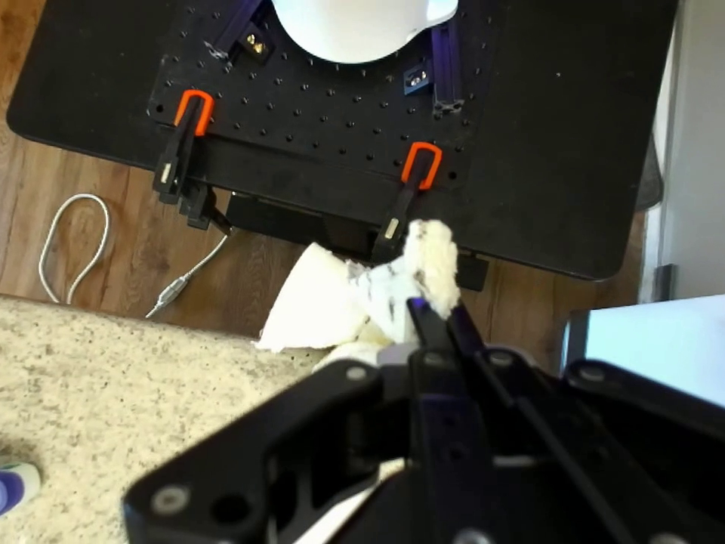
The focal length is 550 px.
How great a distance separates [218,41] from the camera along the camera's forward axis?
50.8 cm

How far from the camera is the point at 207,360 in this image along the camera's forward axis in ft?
1.493

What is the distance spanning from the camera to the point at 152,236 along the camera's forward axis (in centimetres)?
142.1

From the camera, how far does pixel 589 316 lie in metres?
1.264

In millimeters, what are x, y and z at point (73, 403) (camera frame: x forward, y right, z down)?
(448, -240, 109)

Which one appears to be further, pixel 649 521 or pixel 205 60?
pixel 205 60

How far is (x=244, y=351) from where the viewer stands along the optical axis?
1.496 ft

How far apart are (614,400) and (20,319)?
483mm

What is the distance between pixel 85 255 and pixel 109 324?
3.537ft

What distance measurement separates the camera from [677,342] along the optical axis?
2.927 feet

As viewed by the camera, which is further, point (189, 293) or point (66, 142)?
point (189, 293)

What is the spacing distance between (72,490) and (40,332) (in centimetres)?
13.3

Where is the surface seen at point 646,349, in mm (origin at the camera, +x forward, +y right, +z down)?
(979, 486, 133)

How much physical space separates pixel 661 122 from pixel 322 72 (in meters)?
1.205

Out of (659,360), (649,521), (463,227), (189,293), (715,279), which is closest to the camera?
(649,521)

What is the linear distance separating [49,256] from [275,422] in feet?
5.018

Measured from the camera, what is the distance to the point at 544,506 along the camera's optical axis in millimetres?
88

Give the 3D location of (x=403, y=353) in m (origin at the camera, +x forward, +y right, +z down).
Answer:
(0.145, 0.011, 0.021)

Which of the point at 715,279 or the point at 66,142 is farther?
the point at 715,279

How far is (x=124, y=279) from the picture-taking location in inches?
55.17

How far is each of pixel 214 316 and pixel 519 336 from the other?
76.2 cm

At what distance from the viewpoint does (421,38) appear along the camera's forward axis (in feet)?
1.708

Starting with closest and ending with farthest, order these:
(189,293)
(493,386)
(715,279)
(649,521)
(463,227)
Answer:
(649,521), (493,386), (463,227), (715,279), (189,293)
